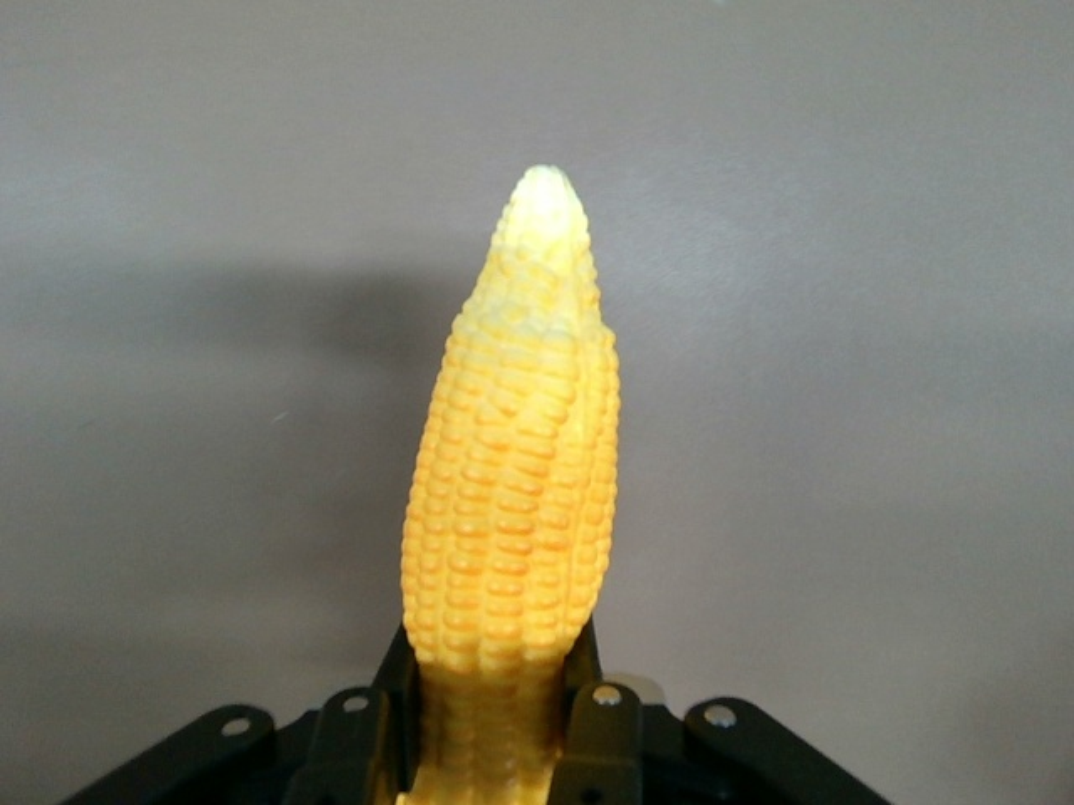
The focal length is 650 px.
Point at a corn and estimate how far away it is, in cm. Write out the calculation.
Position in the image: (512, 493)
Edges: (412, 478), (613, 499)
Span in the image = √((613 - 412)² + (499 - 478)²) = 202 px
Physical span ≈ 4.2 cm
Depth = focal length · physical span / span in the image = 650 · 4.2 / 202 = 13.5 cm
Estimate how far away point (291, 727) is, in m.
0.116
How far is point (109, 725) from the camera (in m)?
0.289
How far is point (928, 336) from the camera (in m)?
0.265
